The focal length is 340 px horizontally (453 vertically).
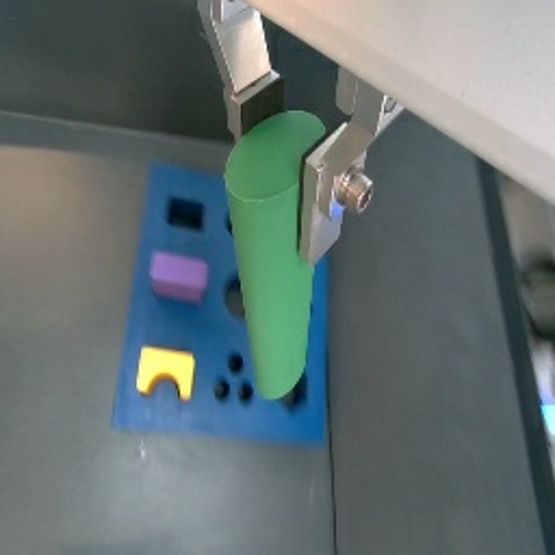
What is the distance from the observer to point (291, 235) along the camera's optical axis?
0.132 metres

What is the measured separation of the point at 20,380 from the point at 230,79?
37.3 cm

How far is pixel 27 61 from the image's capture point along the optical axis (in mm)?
379

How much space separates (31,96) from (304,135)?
0.429 m

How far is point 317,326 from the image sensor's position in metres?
0.418

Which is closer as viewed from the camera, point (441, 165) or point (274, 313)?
point (274, 313)

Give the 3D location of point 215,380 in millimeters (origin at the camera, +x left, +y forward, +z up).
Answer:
(61, 371, -85)

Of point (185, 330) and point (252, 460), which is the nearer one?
point (185, 330)

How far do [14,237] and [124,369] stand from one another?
18.7cm

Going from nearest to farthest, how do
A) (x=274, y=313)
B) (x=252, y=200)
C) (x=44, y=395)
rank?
(x=252, y=200)
(x=274, y=313)
(x=44, y=395)

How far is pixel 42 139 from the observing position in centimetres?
42.1

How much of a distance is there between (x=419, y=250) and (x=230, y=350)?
246 mm

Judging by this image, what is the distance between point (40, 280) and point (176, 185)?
6.97 inches

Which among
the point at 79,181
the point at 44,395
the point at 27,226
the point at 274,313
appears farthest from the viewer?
the point at 79,181

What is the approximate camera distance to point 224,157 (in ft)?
1.594

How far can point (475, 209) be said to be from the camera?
0.390m

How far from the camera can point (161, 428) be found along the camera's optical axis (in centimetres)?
34.6

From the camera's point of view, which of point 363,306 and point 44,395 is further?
point 363,306

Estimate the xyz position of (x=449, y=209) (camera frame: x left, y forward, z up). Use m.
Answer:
(-0.215, 0.404, 0.062)

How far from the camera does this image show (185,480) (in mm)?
386

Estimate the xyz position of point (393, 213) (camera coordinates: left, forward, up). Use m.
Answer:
(-0.159, 0.440, 0.062)

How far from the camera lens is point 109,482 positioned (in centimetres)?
36.5

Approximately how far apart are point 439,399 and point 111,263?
403 millimetres
